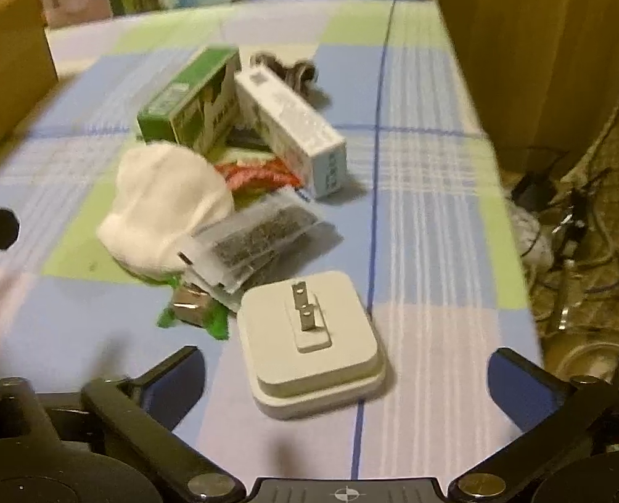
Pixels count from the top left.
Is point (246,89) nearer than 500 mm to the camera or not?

yes

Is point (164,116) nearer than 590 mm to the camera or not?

yes

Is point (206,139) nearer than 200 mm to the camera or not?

no

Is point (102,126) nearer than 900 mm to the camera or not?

yes

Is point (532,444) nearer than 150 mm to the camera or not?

yes

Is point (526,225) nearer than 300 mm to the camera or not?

no

